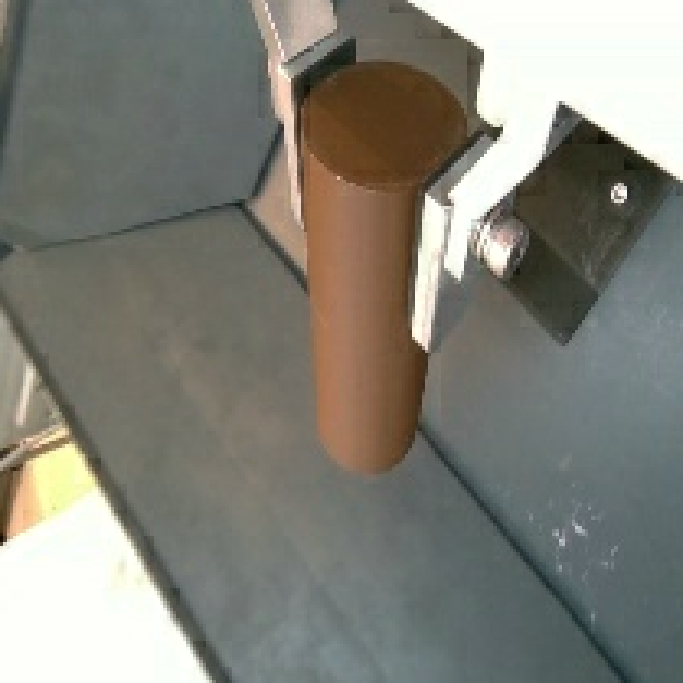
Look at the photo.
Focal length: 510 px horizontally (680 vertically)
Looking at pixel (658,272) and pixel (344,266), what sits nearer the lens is pixel (344,266).
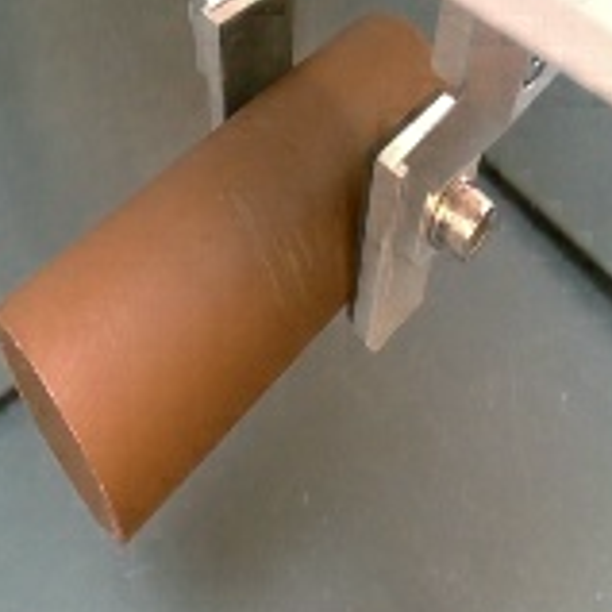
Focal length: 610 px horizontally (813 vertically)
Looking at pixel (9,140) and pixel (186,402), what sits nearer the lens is pixel (186,402).
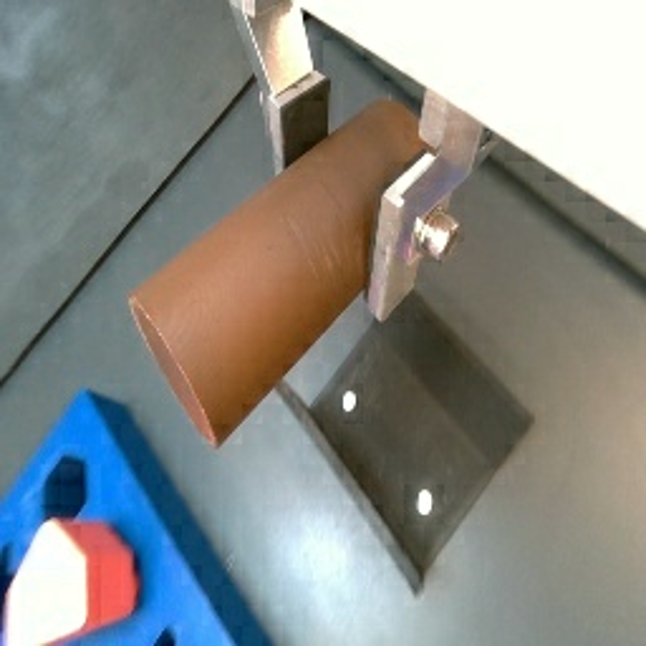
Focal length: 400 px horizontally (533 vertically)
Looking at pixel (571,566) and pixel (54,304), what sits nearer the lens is pixel (571,566).
